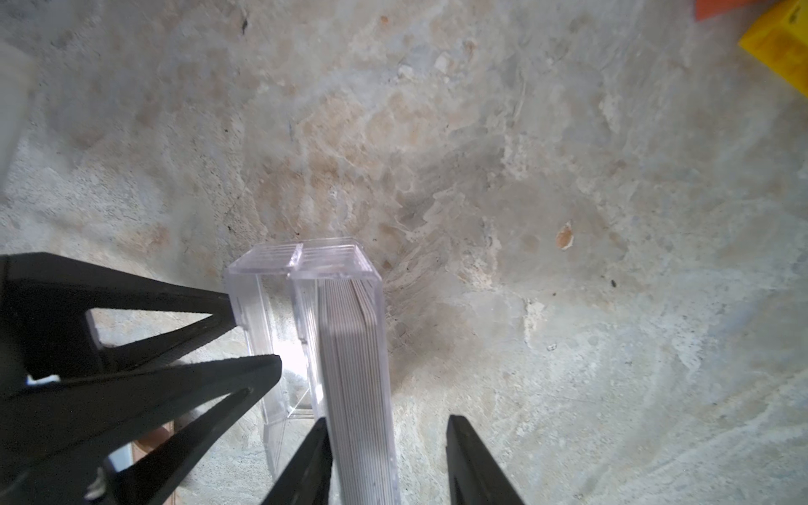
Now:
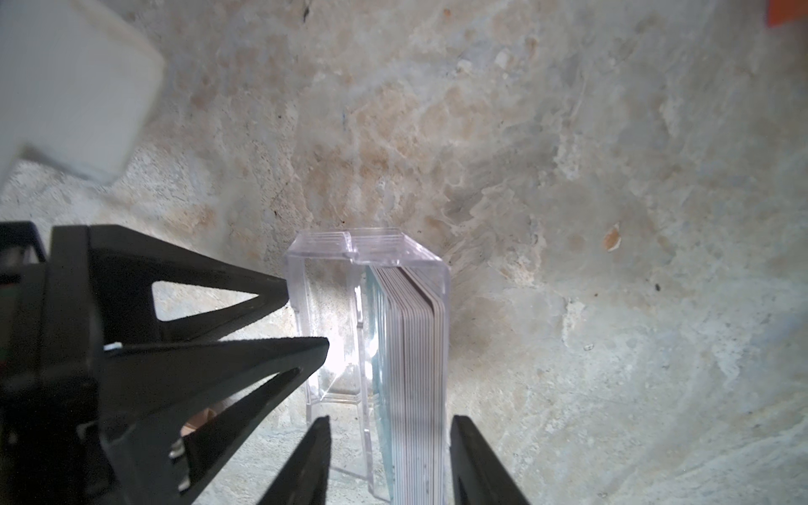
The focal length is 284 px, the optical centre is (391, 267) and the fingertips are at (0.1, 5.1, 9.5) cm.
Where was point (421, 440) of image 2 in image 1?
[367, 458]
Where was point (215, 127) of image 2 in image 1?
[162, 144]
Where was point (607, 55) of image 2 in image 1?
[544, 55]
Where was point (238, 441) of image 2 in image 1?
[182, 470]
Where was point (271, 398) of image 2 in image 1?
[218, 422]
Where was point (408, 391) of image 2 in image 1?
[349, 408]
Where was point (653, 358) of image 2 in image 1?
[615, 355]
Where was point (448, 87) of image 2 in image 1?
[391, 93]
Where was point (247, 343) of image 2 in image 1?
[183, 367]
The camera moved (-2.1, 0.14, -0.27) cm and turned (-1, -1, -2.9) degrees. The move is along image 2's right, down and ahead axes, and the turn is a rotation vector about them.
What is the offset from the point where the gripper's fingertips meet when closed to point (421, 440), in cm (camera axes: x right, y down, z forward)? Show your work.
Same point in image 1: (367, 458)
Lens distortion: small
With the camera's turn undone = (367, 458) rotated by (1, 1, 2.9) degrees = (363, 449)
Parallax in x = 363 − 421 = -58 px
Pixels from centre = 363 − 391 = -28 px
Depth = (focal length × move right − pixels from centre × move ahead) / parallax = (284 × (-2.1) − (-28) × (-0.27)) / (-58) = (-596.4 − 7.56) / (-58) = -603.96 / (-58) = 10.4 cm
Right of the camera ≈ 1.1 cm
Down from the camera ≈ 5.9 cm
From the fingertips = (right, down, depth) − fingertips = (1.1, 5.9, 10.4) − (0.1, 5.1, 9.5) = (1.0, 0.8, 0.9) cm
Is that point where the fingertips would close? maybe
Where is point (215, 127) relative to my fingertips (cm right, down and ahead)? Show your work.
Same point in image 1: (162, 144)
Lens distortion: small
With the camera's turn undone = (162, 144) rotated by (1, 1, 2.9) degrees = (175, 129)
Parallax in x = 175 − 215 = -40 px
Pixels from centre = 175 − 391 = -216 px
Depth = (focal length × move right − pixels from centre × move ahead) / parallax = (284 × (-2.1) − (-216) × (-0.27)) / (-40) = (-596.4 − 58.32) / (-40) = -654.72 / (-40) = 16.4 cm
Right of the camera ≈ -10.2 cm
Down from the camera ≈ -7.6 cm
From the fingertips = (right, down, depth) − fingertips = (-10.2, -7.6, 16.4) − (0.1, 5.1, 9.5) = (-10.3, -12.7, 6.9) cm
Is that point where the fingertips would close? no
